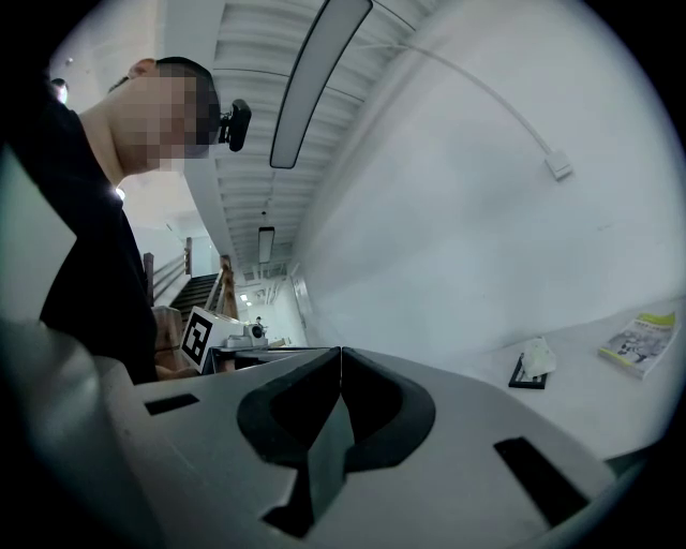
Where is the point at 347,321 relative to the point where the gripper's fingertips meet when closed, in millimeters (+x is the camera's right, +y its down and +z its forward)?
(48, 468, 1574)

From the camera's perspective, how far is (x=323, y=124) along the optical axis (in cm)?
107.4

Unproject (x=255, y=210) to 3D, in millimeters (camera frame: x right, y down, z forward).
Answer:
(-1116, -778, 1834)

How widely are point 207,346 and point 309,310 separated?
2.705m

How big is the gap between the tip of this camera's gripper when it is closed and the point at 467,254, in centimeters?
79.0

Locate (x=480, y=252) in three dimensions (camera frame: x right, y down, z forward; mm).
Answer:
(596, -86, 583)

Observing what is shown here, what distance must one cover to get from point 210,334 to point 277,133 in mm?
1134

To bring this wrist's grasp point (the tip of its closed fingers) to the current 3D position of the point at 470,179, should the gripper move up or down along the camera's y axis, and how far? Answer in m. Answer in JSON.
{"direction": "up", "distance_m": 0.462}

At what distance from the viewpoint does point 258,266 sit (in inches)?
123.94

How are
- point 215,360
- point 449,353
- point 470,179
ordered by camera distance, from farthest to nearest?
point 449,353 > point 470,179 > point 215,360

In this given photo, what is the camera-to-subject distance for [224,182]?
1.256m

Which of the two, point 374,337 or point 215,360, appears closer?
point 215,360

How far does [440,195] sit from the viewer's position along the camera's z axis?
692 millimetres

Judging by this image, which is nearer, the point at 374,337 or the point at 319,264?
the point at 374,337

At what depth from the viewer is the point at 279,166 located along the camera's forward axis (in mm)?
1021

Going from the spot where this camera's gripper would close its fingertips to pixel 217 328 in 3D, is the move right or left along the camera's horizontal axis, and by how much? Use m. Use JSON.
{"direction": "left", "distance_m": 0.148}

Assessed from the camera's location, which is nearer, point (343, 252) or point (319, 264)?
point (343, 252)

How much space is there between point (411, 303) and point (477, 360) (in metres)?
0.492

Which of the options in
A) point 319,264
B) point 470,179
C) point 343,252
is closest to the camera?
point 470,179

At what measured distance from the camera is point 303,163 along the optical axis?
4.659ft

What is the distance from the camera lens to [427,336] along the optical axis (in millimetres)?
882

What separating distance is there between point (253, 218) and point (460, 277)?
90.36 inches

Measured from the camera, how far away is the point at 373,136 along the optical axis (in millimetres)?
946

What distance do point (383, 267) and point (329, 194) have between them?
3.260ft

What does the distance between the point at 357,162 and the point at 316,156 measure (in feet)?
1.701

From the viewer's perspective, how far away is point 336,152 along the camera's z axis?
4.450ft

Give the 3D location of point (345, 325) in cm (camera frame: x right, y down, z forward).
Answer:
(1.9, 58.7, 173.6)
